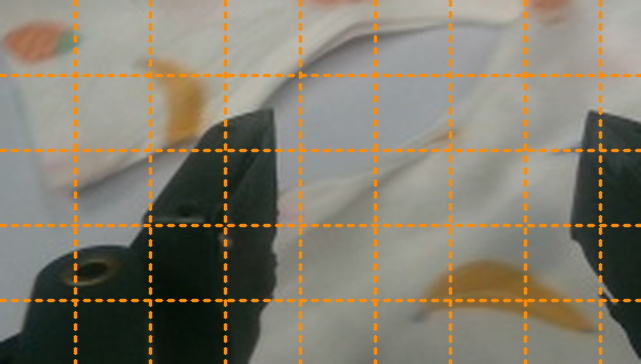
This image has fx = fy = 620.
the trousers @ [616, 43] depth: 20.9 cm
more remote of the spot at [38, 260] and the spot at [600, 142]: the spot at [38, 260]
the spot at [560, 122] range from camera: 19.9 cm
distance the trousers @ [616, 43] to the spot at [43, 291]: 20.4 cm
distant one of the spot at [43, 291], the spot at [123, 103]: the spot at [123, 103]
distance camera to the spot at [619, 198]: 8.3 cm
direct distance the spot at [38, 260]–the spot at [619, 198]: 17.0 cm
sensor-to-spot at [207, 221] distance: 7.1 cm
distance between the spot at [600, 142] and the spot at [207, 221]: 5.8 cm
